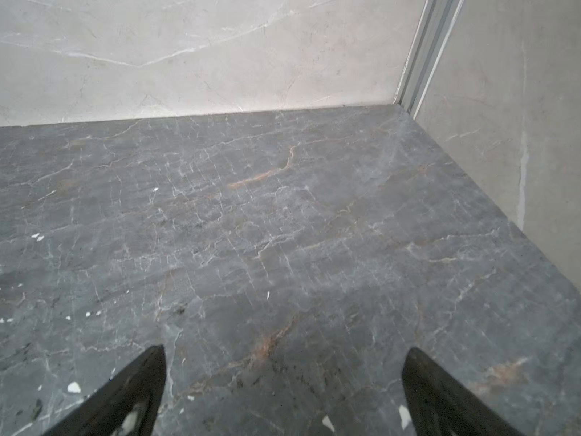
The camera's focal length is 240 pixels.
**Question:** How far does pixel x=428, y=373 lie from the point of view of this shot?
1: 14.0 cm 2: 7.8 cm
**Answer:** 2

**Question:** How far does pixel x=353, y=145 lie from the point of view of this shot?
1: 34.0 cm 2: 52.1 cm
**Answer:** 1

**Question:** How far does pixel x=133, y=136 lie from the point of view of this shot?
1: 18.4 cm 2: 33.8 cm
**Answer:** 2

**Question:** How far does pixel x=498, y=17 lie from the point of view of this shot?
1: 30.5 cm 2: 44.9 cm
**Answer:** 1

**Question:** How far does pixel x=177, y=35 lie from the point of view of this shot?
1: 34.2 cm 2: 48.9 cm
**Answer:** 1

